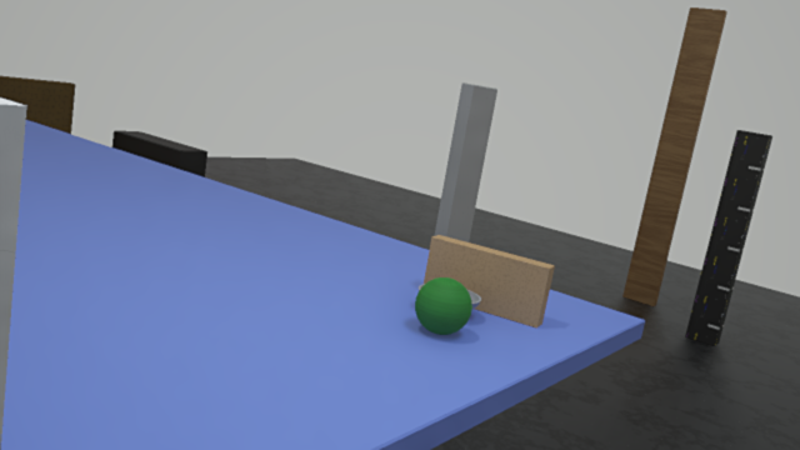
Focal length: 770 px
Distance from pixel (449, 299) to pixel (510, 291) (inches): 6 inches
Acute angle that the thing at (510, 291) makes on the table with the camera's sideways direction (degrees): 27°
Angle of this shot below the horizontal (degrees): 11°
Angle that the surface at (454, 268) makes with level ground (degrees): 90°
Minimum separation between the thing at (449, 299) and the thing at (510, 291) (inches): 4 inches
